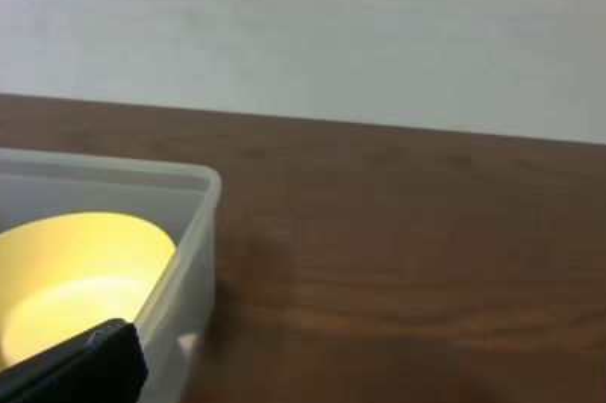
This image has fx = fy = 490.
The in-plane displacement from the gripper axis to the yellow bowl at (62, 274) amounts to 0.183 m left and 0.096 m down.
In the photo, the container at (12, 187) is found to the left of the gripper.
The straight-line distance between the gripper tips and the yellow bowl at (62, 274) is 0.267 m.
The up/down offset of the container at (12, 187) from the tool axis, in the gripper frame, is 0.052 m down.
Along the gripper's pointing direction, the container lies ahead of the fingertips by 0.197 m.
